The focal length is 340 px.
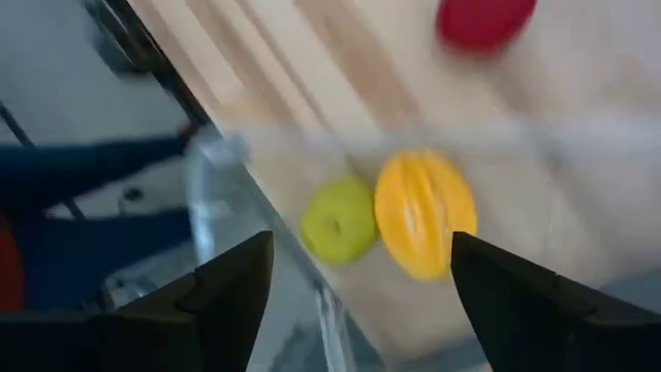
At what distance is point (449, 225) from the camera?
24.8cm

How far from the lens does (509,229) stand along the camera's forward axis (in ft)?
0.950

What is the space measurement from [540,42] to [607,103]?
67mm

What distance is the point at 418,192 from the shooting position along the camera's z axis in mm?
246

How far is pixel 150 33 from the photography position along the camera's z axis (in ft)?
1.148

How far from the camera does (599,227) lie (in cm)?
26.7

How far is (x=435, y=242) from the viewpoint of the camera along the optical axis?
24.5 centimetres

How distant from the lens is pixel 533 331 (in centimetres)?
6.8

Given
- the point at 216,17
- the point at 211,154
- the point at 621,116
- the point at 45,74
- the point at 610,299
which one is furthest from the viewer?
the point at 45,74

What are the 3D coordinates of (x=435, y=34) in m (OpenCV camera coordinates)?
(0.084, -0.124, 0.269)

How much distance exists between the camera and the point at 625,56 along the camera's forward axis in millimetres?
236

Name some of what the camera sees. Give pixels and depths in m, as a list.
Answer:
- green apple (340, 219): 0.261 m

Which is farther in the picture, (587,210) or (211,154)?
(587,210)

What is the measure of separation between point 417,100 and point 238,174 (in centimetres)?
19.8

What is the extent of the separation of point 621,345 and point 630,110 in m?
0.273

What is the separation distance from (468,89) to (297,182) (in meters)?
0.177

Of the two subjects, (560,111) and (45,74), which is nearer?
(560,111)

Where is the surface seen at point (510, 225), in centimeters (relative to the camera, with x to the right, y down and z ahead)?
(15.5, 3.3, 28.8)
